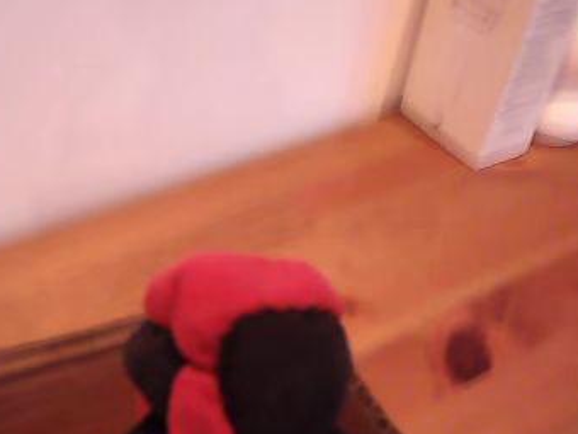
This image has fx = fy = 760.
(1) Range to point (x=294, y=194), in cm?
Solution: about 51.6 centimetres
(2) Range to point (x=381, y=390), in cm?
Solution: about 40.9 centimetres
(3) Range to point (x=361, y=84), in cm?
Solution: about 58.3 centimetres
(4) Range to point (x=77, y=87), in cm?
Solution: about 43.1 centimetres
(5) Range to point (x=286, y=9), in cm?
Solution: about 48.9 centimetres
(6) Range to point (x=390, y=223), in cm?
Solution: about 50.6 centimetres
